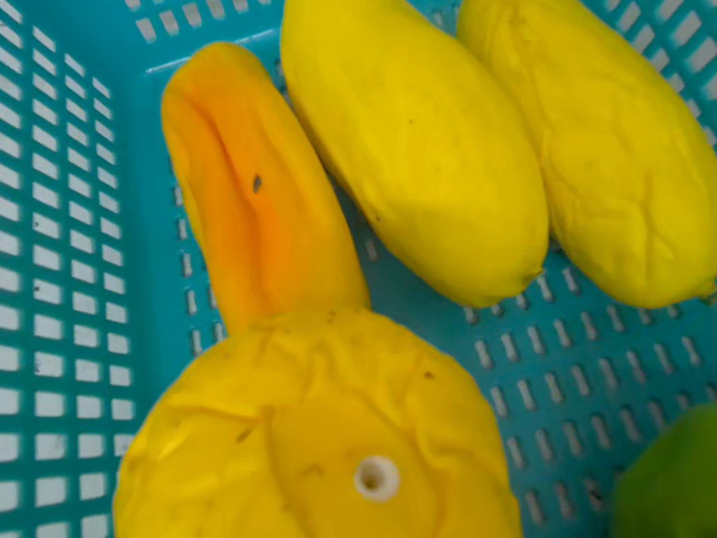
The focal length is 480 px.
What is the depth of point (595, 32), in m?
0.14
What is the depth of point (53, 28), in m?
0.18
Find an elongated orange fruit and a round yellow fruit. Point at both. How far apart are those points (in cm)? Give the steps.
Elongated orange fruit: pixel (271, 230), depth ≈ 13.6 cm
Round yellow fruit: pixel (318, 512), depth ≈ 6.0 cm
Gap across the image ≈ 4.3 cm
Depth gap = 13.6 - 6.0 = 7.6 cm
Straight-line distance = sqrt(gap across the image^2 + depth gap^2) = sqrt(4.3^2 + 7.6^2) = 8.7 cm
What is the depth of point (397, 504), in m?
0.06
